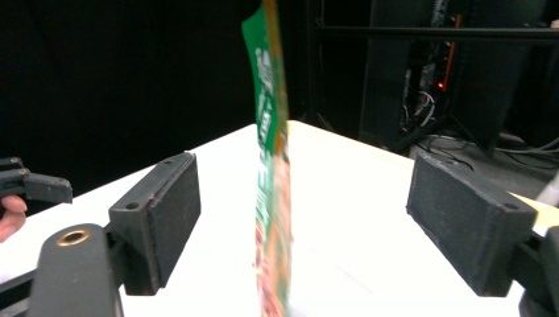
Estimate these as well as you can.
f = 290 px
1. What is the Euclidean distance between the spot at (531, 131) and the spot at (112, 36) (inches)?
80.4
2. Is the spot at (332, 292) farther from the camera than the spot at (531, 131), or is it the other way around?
spot at (531, 131)
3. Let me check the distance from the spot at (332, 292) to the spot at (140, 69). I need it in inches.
44.0
